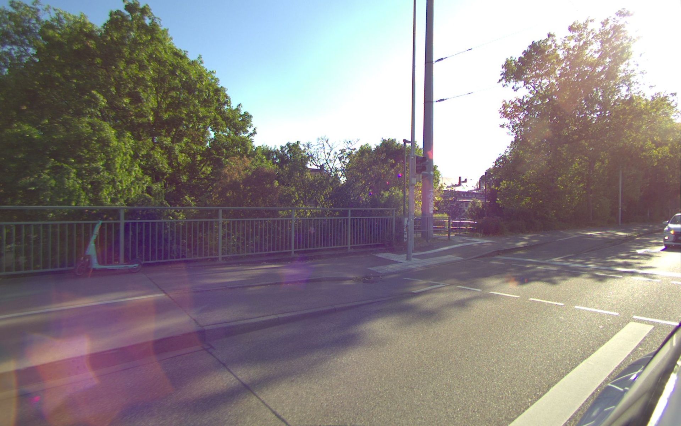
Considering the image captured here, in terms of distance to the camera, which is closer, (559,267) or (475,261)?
(559,267)

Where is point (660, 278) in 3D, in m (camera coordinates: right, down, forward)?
(7.09, 1.47, 7.68)

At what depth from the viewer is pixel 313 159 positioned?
12.4 m

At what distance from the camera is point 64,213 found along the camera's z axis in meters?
7.44

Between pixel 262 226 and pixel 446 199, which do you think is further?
pixel 446 199

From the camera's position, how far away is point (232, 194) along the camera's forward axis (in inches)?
403

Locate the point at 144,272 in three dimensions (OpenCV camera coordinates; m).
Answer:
(-3.89, 1.24, 7.17)

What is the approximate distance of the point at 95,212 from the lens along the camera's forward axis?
6.93m

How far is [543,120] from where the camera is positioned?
22422 millimetres

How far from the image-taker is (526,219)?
20.2 meters

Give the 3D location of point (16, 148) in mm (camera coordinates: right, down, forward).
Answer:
(-8874, -1619, 9788)

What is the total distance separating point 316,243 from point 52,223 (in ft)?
21.3

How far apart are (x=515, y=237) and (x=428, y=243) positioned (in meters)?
5.39

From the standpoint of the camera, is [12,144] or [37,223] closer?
[37,223]

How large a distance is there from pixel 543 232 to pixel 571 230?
315cm

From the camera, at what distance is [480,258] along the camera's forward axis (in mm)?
11213

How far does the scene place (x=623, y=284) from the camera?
722 cm

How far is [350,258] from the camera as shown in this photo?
10.4 meters

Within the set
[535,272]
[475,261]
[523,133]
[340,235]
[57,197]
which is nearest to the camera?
[57,197]

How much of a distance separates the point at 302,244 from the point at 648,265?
9.55 metres

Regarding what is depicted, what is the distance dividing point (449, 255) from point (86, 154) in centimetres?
1153

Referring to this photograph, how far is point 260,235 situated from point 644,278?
9.56 metres

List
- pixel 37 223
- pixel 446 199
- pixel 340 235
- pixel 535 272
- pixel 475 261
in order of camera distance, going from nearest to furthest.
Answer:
1. pixel 37 223
2. pixel 535 272
3. pixel 475 261
4. pixel 340 235
5. pixel 446 199
